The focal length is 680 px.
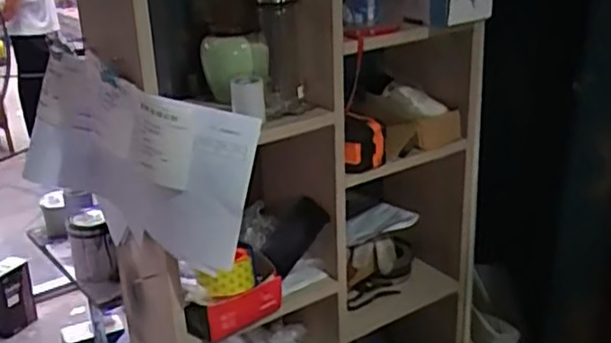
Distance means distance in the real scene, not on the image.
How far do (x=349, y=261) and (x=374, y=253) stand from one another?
0.272ft

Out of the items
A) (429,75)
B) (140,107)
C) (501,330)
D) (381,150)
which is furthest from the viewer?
(501,330)

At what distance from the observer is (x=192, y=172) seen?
0.846 meters

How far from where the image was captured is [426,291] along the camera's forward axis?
1.372 meters

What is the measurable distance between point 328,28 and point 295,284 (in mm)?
436

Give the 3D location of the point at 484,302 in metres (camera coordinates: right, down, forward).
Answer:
(0.413, 0.302, 1.589)

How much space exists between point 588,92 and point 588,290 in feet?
1.811

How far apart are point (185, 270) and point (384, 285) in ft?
1.552

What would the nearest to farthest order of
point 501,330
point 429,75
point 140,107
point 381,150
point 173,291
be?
point 140,107, point 173,291, point 381,150, point 429,75, point 501,330

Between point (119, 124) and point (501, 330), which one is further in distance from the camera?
point (501, 330)

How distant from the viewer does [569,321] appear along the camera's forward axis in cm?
155.2

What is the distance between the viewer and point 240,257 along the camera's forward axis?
1.018 metres

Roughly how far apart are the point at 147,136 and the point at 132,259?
30.3cm

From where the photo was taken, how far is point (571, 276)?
1.528 meters

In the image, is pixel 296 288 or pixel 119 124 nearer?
pixel 119 124

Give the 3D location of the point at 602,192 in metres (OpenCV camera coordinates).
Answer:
(0.628, 0.044, 1.461)

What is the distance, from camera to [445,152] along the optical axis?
1228mm

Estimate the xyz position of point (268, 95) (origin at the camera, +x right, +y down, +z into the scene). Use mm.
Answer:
(-62, -126, 1129)

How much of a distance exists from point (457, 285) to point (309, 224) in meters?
0.384

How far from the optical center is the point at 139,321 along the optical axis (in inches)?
46.07

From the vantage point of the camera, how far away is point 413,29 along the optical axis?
1122 millimetres

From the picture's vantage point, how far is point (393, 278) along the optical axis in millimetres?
1375

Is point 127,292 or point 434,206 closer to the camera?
point 127,292
